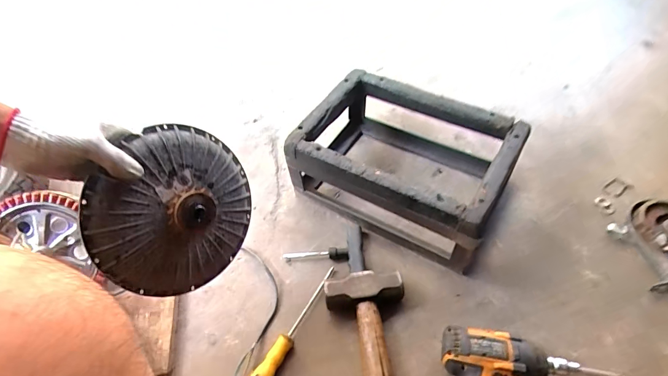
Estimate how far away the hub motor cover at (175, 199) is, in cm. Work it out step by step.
Opposite edges: (165, 123), (165, 297)
Physical size ≈ 22.4 cm
Size in the image = 297 − 123 = 174 px
Focal length ≈ 380 px
Depth = focal length × physical size / size in the image = 380 × 22.4 / 174 = 48.9 cm
